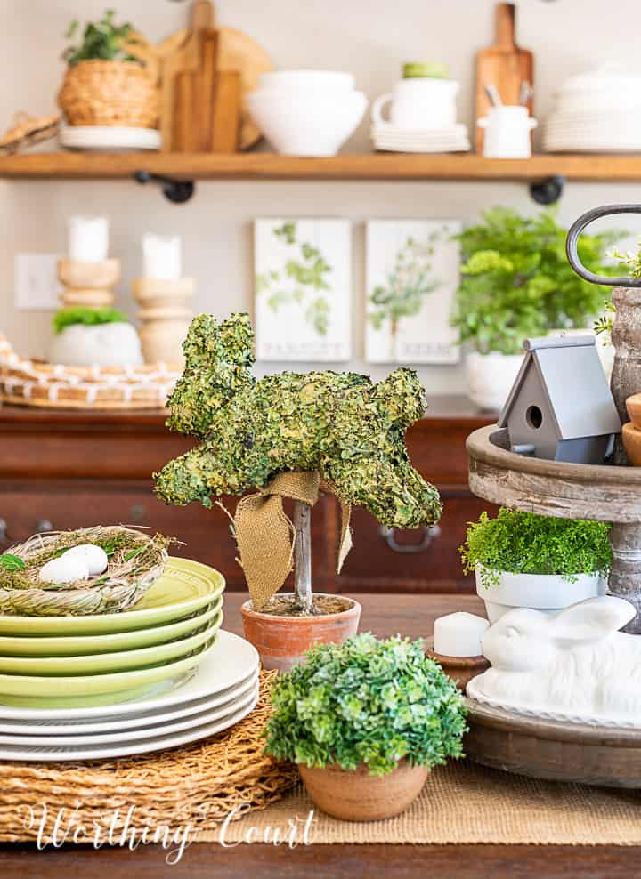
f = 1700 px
farther from camera: the white ceramic bowl located at (306, 121) or the gray birdhouse?
Answer: white ceramic bowl
How wide is the gray birdhouse where the fingers would close on it (meters)? Roughly is fine.
Answer: 0.1
How wide is the white planter with greenery located at (520, 293), so I know how far to open the claw (meters)? Roughly is fine.
Answer: 0.3
Tell me the width of the woven basket with plant located at (109, 78) in the real world. (in meters) Roughly is fine.
Answer: 0.2
Which is nearest the camera out of the white planter with greenery located at (520, 293) and the terracotta pot located at (363, 790)?
Answer: terracotta pot
